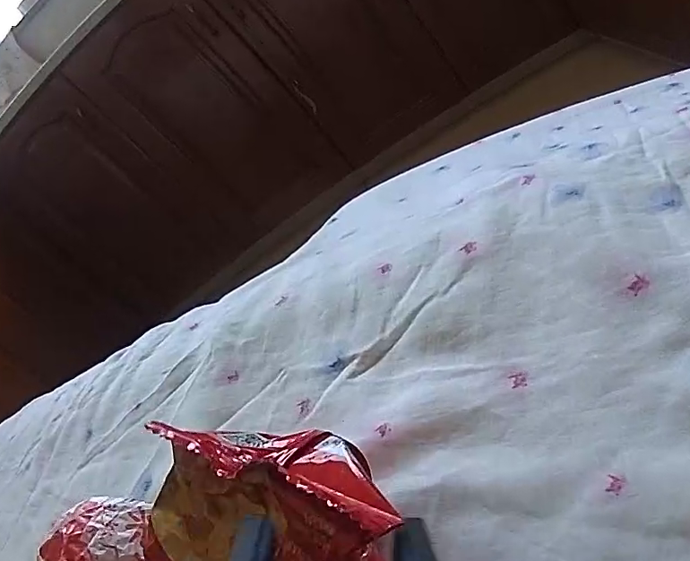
sensor-to-spot at x=317, y=347 distance:
0.221 meters
the spot at x=655, y=454 depth (from camera):
0.113 meters
closer: the spot at x=56, y=437 or the spot at x=435, y=108:
the spot at x=56, y=437
the spot at x=185, y=118-the spot at x=364, y=264 closer to camera:
the spot at x=364, y=264
